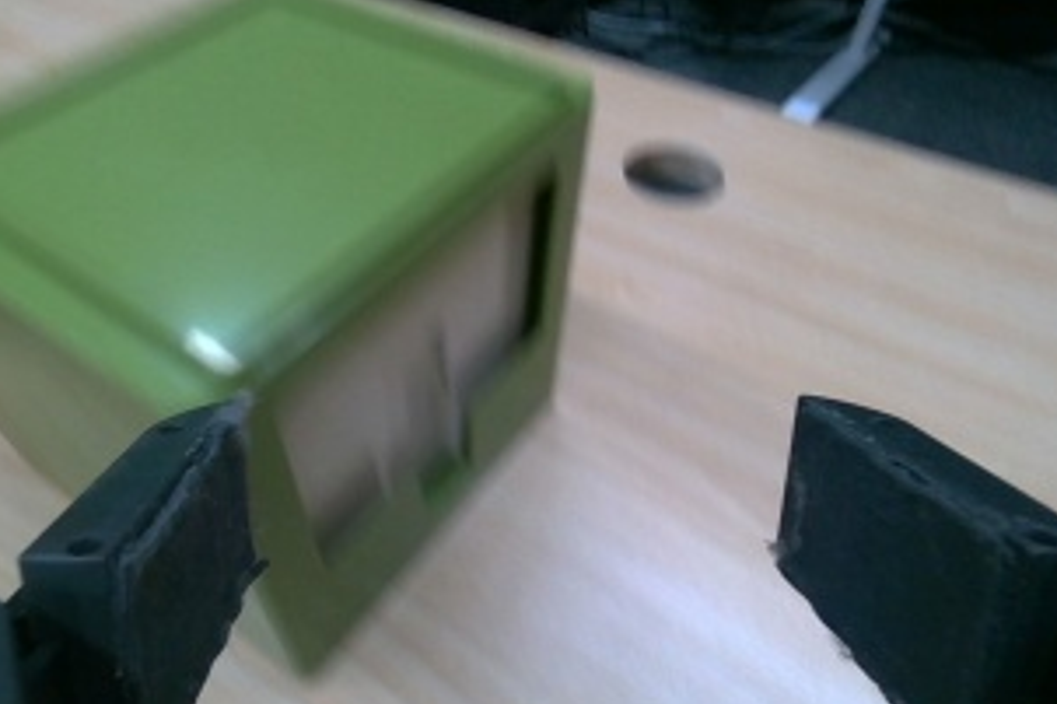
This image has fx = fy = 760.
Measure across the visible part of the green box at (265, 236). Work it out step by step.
Physical size ≈ 17.5 cm
Opposite edges: (75, 74), (506, 442)
Size in the image = sqrt((506 - 75)^2 + (442 - 74)^2) = 567 px
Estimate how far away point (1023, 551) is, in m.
0.060
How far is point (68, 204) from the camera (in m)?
0.183
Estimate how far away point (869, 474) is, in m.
0.076
